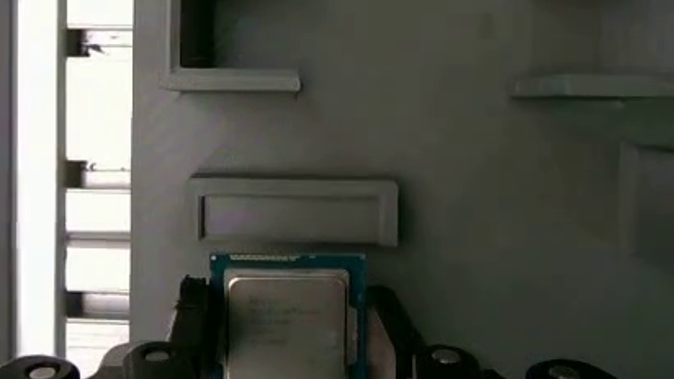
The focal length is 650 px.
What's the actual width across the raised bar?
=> Somewhere near 18 mm.
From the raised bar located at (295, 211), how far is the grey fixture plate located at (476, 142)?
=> About 56 mm, straight-line.
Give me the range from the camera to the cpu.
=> 155 mm.
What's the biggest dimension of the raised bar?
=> 56 mm or so.
